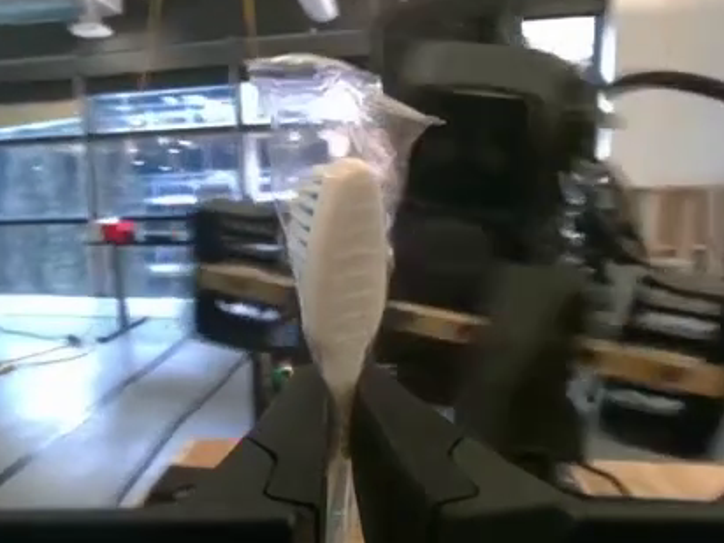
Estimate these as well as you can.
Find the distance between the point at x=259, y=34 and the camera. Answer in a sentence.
The range from the camera to the point at x=259, y=34 is 4445 millimetres.
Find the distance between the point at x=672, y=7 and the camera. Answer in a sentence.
The range from the camera to the point at x=672, y=7 is 4010 millimetres.
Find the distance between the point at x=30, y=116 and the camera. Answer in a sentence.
The range from the camera to the point at x=30, y=116 is 4636 millimetres.
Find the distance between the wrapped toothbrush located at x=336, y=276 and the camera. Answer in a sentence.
The range from the camera to the wrapped toothbrush located at x=336, y=276 is 87 millimetres.
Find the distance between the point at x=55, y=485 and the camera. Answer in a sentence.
The range from the camera to the point at x=55, y=485 is 2206 millimetres.
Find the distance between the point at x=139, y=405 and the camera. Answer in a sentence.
The range from the camera to the point at x=139, y=405 is 3037 millimetres.
